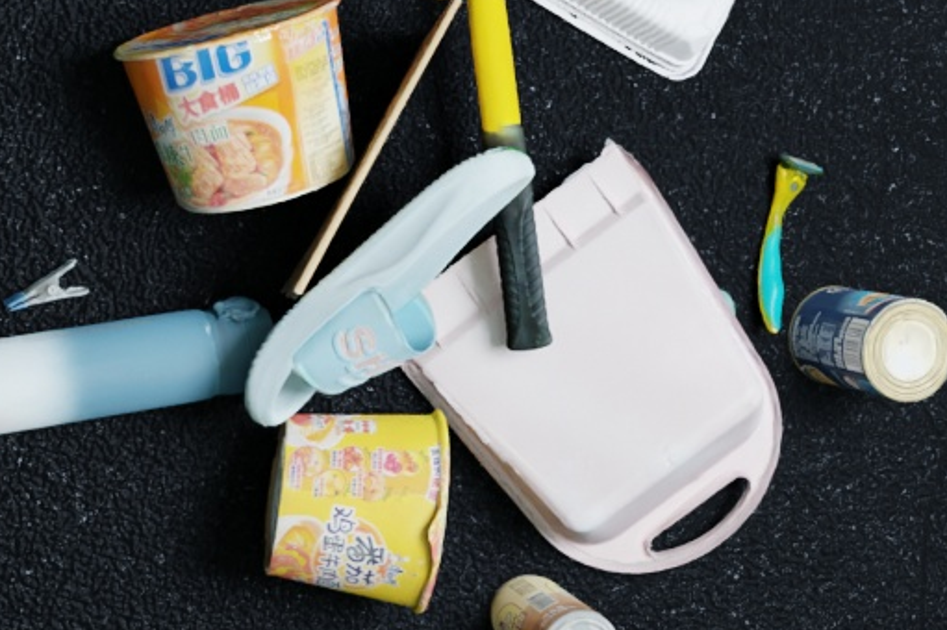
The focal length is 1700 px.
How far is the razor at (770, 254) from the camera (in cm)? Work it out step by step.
Edge pixels: (804, 159), (762, 324)
Real span across the view ≈ 12.7 cm
Span in the image = sqrt((804 - 762)^2 + (324 - 159)^2) = 170 px
Distance = focal length * real span / span in the image = 1700 * 12.7 / 170 = 127.0 cm
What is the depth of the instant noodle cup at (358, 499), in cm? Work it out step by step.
Edge pixels: (415, 414), (415, 612)
Real span across the view ≈ 13.4 cm
Span in the image = 612 - 414 = 198 px
Distance = focal length * real span / span in the image = 1700 * 13.4 / 198 = 115.1 cm
